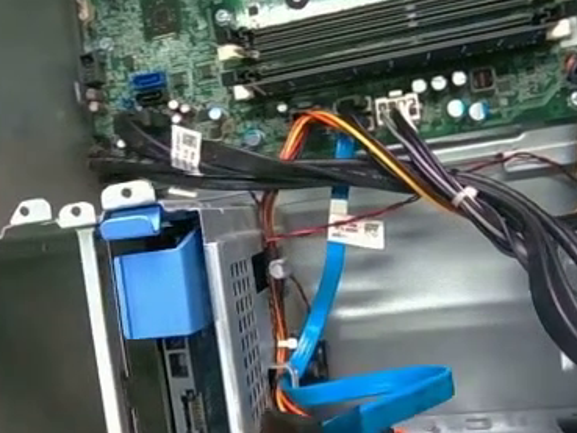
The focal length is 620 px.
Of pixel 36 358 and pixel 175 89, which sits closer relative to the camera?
pixel 36 358

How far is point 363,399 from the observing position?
20.9cm

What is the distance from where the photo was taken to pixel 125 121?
11.06 inches

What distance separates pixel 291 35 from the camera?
1.027ft

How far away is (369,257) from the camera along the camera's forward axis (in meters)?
0.334

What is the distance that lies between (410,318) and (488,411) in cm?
6.1

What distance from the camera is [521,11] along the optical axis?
0.296m

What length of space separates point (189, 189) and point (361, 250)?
0.337 ft

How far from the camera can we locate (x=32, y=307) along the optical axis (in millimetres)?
258

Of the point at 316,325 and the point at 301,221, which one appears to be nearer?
the point at 316,325

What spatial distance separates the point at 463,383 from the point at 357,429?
20.5 cm

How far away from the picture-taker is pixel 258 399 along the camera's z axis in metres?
0.226

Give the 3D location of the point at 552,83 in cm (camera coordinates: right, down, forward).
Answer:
(12.0, -6.1, 30.0)

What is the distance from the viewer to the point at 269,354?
25.0cm

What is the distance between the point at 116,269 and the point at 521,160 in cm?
20.7

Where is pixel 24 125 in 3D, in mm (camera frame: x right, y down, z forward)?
(-115, -40, 261)

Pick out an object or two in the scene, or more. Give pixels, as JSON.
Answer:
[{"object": "flat blue data cable", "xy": [390, 402]}]
